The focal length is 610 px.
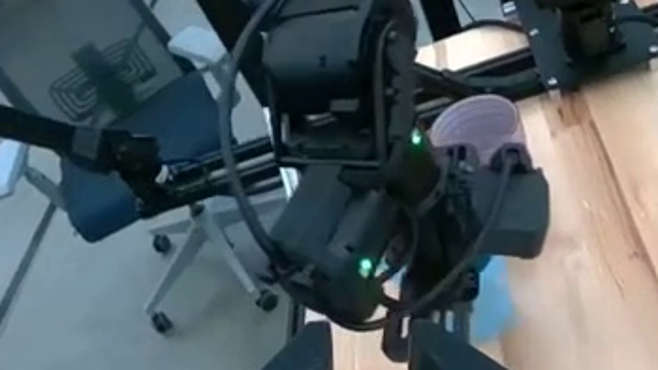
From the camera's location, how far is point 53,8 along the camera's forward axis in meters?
1.74

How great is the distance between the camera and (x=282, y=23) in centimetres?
33.3

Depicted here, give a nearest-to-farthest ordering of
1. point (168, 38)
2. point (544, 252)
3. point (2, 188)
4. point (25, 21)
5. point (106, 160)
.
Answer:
point (544, 252) → point (106, 160) → point (2, 188) → point (25, 21) → point (168, 38)

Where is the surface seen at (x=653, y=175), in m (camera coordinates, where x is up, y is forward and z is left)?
(0.008, 0.592, -0.312)

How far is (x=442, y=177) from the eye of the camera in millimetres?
388

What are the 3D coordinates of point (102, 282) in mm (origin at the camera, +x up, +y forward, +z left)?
(-369, 2255, 853)

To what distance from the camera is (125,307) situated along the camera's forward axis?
2095mm

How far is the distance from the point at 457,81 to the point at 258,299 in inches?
49.02

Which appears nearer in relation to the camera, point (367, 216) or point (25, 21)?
point (367, 216)

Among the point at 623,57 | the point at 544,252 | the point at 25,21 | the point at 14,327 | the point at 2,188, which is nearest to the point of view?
the point at 544,252

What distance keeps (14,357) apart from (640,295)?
7.311 ft

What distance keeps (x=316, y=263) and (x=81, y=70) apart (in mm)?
1697

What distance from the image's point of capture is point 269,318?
178.3 centimetres

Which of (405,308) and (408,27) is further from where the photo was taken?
(405,308)

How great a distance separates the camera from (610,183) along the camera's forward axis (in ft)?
2.00

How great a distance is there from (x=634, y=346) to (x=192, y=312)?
1632 mm

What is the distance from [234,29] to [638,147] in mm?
447

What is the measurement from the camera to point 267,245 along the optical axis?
0.32 meters

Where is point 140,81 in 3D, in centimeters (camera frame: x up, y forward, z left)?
(31.4, 189.6, 58.1)

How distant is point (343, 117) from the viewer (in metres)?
0.32

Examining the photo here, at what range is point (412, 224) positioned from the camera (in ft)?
1.24

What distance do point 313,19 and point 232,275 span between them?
1734 mm

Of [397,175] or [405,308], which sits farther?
[405,308]
